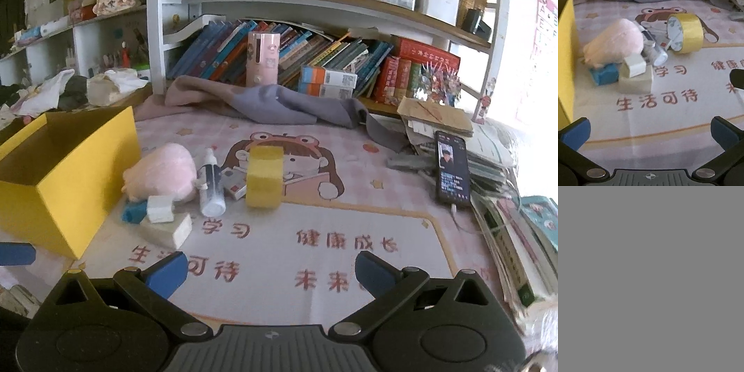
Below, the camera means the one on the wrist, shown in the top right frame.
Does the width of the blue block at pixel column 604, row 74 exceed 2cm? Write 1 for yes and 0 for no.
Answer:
1
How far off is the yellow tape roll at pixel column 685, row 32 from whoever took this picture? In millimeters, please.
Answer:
about 330mm
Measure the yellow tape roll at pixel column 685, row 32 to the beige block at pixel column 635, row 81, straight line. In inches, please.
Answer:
about 5in
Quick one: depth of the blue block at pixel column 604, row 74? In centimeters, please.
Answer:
about 30cm
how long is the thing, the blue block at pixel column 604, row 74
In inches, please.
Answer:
about 2in
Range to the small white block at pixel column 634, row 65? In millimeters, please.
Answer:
about 279mm
